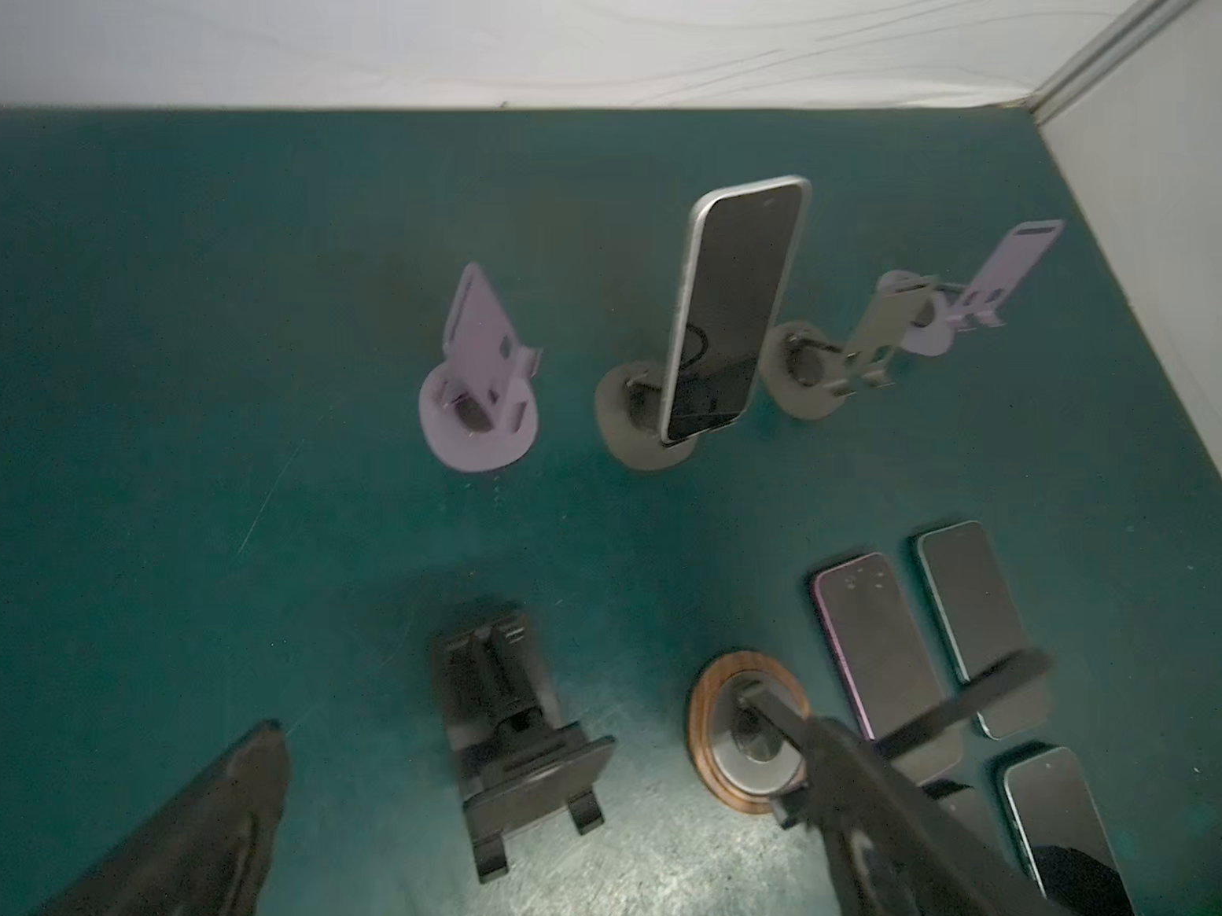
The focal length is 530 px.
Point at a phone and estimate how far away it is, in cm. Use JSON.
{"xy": [746, 221], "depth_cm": 27.0}
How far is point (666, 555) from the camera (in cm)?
38.6
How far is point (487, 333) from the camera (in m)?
0.30
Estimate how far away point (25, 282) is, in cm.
34.3
